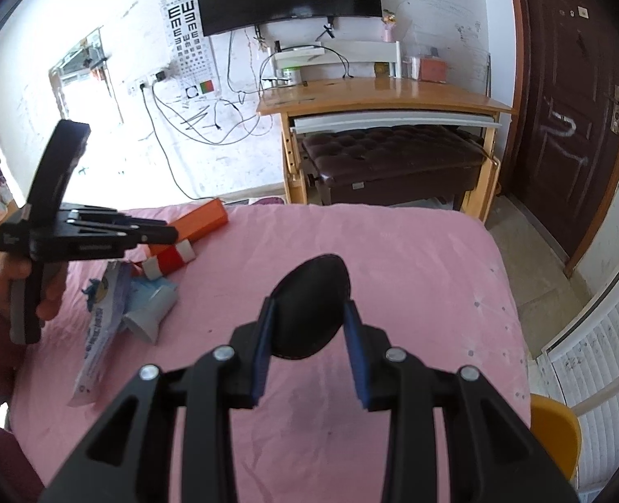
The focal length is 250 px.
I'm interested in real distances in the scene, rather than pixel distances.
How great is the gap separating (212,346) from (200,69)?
1552mm

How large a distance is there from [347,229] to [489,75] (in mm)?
1996

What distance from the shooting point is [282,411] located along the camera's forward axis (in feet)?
0.406

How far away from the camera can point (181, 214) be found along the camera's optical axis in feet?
0.946

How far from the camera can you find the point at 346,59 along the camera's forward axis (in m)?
1.088

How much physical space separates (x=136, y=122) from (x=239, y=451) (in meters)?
1.847

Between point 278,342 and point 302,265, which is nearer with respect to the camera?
point 278,342

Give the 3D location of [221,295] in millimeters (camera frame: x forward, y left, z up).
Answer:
(193, 71, -35)

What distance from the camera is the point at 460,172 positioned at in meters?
0.997

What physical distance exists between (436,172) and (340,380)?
1.089m

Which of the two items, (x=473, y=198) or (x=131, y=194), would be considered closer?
(x=473, y=198)

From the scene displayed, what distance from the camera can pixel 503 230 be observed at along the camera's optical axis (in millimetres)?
1225

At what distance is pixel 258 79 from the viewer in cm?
114.4

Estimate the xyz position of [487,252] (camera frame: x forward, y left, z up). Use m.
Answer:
(0.184, -0.159, -0.002)

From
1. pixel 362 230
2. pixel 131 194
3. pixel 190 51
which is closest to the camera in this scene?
pixel 362 230

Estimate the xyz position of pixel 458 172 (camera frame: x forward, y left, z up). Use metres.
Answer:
(0.996, -0.705, 0.372)

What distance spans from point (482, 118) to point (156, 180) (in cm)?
202.1

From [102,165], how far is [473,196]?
8.374 ft

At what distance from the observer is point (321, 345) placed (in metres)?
0.113

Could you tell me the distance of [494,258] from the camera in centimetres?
17.8

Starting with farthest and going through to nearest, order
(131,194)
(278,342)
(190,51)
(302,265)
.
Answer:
1. (131,194)
2. (190,51)
3. (302,265)
4. (278,342)

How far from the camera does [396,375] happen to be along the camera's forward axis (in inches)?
2.76

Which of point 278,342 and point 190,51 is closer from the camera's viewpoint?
point 278,342
